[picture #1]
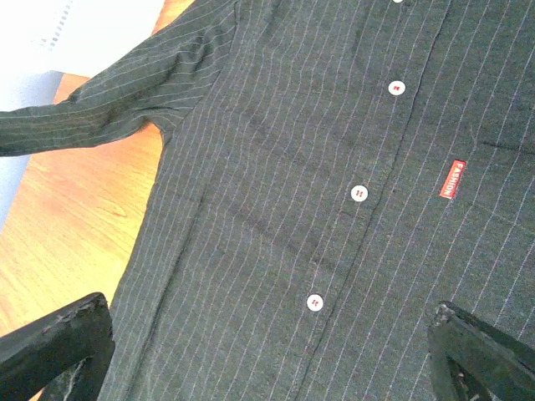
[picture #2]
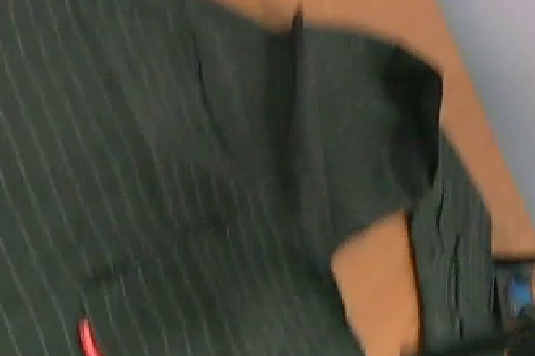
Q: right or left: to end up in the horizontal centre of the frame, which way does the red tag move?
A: Right.
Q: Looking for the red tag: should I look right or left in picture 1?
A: Right.
